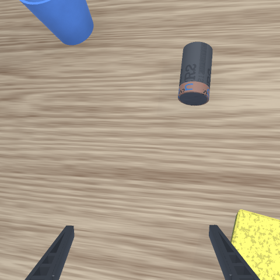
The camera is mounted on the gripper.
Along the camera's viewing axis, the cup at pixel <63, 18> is 36cm out.
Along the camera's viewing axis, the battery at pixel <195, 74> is 32cm out.
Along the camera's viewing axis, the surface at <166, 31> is 38cm out.
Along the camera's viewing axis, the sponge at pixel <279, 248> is 25cm out.
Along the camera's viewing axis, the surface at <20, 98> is 40cm out.
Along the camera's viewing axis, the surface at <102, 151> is 35cm out.
